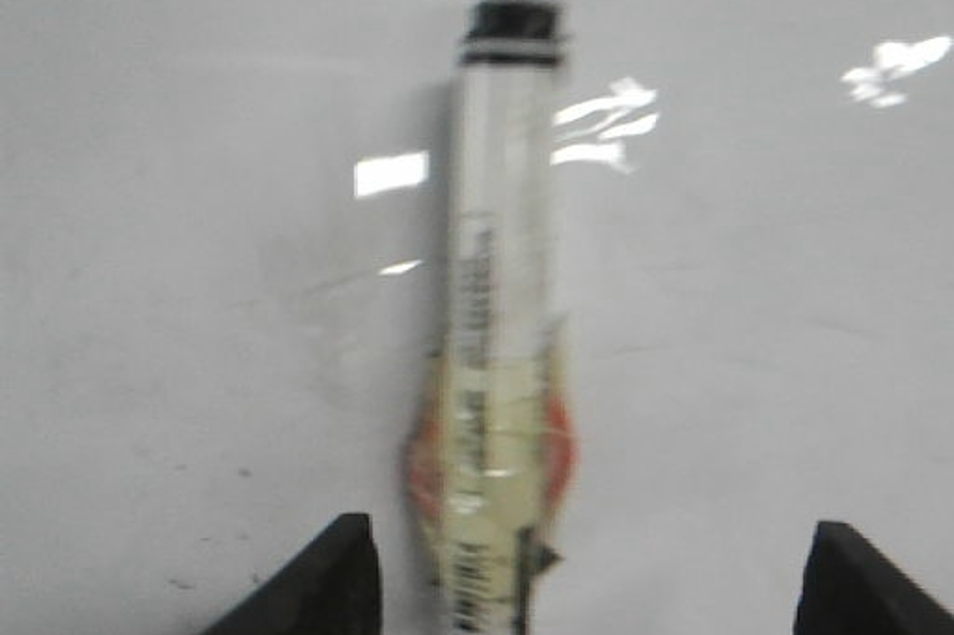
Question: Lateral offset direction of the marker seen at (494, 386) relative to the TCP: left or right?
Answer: left

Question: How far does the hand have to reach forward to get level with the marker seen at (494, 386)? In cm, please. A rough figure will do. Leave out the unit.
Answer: 4

